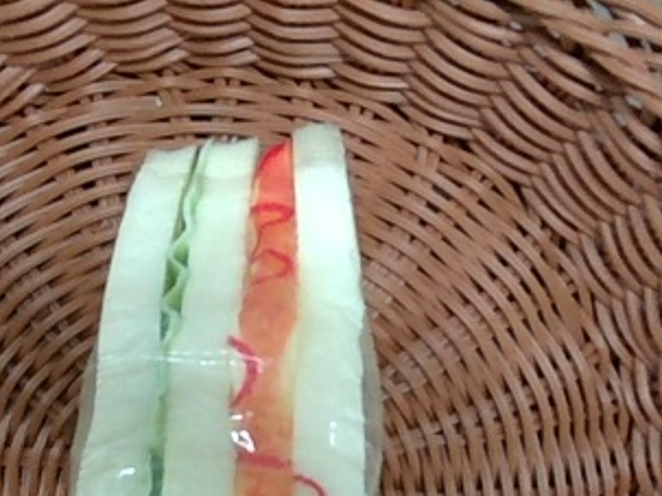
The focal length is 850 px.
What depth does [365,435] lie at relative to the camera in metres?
0.144

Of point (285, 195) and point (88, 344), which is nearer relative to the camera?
point (285, 195)

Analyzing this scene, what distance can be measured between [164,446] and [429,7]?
10.7 centimetres

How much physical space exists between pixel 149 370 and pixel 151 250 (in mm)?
27

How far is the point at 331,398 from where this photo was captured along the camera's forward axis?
0.469ft

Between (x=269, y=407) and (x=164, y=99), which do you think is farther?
(x=164, y=99)

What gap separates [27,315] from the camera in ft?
0.692

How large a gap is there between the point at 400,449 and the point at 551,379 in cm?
4.3

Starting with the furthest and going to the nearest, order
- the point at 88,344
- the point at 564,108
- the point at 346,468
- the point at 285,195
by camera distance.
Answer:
the point at 88,344 → the point at 564,108 → the point at 285,195 → the point at 346,468

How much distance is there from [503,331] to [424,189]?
1.62 inches

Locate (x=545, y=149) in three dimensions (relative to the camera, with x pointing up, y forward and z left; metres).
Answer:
(0.023, 0.204, -0.050)

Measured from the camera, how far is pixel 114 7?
19.0cm

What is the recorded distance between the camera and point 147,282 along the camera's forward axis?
159 millimetres

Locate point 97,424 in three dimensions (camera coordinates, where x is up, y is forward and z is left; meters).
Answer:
(-0.031, 0.143, 0.040)

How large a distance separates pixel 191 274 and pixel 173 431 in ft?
0.106

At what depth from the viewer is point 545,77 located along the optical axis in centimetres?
18.8

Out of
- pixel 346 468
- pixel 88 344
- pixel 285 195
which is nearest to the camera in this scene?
pixel 346 468

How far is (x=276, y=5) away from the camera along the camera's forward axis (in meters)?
0.192

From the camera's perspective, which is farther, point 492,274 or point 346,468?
point 492,274

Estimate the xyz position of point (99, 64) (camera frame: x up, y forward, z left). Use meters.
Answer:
(0.044, 0.203, 0.055)

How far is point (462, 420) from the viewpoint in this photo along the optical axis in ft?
0.712

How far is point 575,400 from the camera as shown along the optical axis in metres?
0.220

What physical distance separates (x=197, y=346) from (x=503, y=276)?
9.6cm
